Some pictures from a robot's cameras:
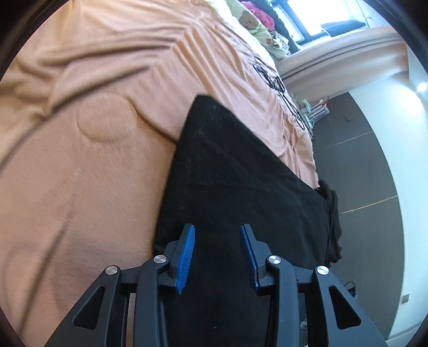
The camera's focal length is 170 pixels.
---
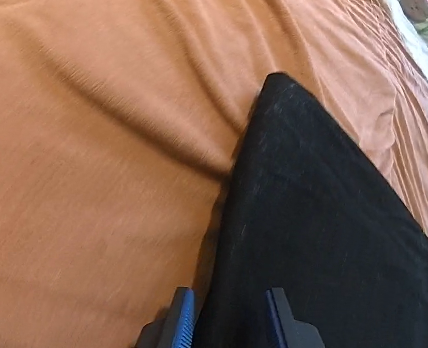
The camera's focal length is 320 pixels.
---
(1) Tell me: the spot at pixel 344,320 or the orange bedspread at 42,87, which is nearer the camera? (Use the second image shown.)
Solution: orange bedspread at 42,87
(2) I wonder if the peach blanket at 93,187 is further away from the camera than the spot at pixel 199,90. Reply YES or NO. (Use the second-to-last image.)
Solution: NO.
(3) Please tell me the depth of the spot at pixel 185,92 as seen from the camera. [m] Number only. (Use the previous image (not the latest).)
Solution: 0.176
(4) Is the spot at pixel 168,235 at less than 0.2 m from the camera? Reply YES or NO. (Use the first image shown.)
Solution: YES.
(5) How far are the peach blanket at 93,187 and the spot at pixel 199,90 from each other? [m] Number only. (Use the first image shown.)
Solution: 0.185
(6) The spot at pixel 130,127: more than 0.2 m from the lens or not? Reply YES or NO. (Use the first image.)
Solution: NO.
